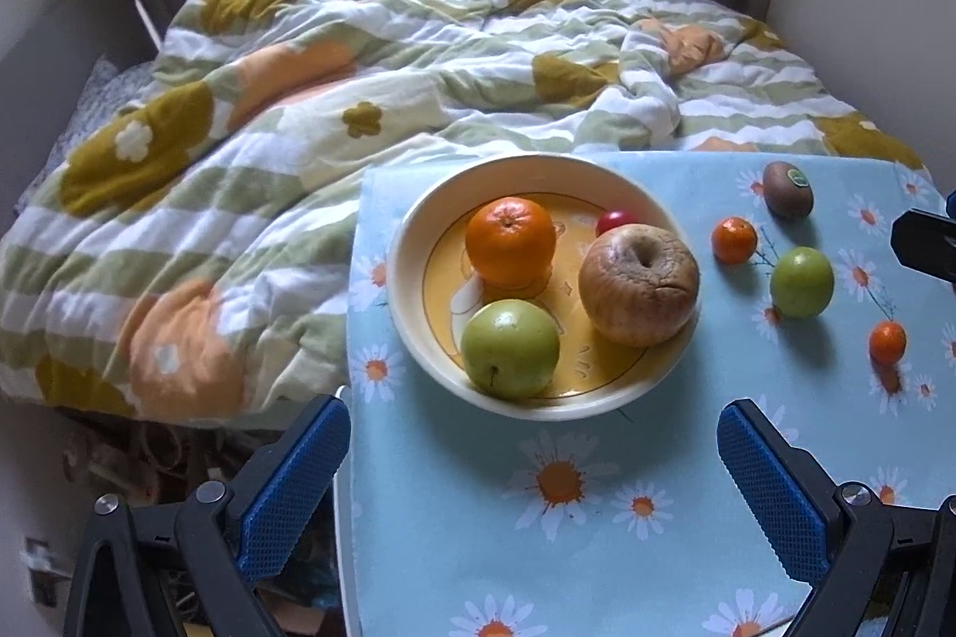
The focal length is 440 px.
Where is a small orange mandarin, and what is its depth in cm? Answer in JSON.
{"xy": [509, 238], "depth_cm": 26.3}
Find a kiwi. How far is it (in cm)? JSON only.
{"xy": [789, 197], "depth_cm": 33.8}
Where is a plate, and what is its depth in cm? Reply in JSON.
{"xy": [438, 293], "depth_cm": 28.8}
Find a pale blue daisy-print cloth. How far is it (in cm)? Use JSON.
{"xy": [497, 588], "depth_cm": 19.4}
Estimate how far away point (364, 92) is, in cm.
64.3
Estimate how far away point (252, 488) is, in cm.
6.5
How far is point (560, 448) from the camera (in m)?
0.24
